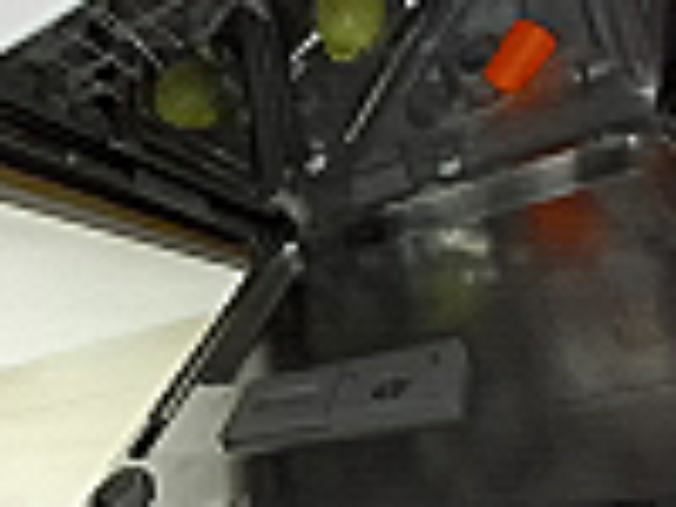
what is distance of the spot at pixel (638, 138) to the camera
Measure in inches. Tell me briefly. Estimated at 25.7 inches.
Tell me if the spot at pixel (598, 57) is beyond 12 inches from the camera. (yes/no) yes
Given the spot at pixel (138, 165) and the spot at pixel (212, 375), return the one closer to the camera. Tell me briefly. Looks like the spot at pixel (212, 375).
How far is the spot at pixel (483, 172) from where the picture was taken (inches)? Tell me briefly. Roughly 29.1 inches.
depth from camera for the spot at pixel (253, 84)
Measure in inches. Answer in a sentence. I'd say 32.8 inches.
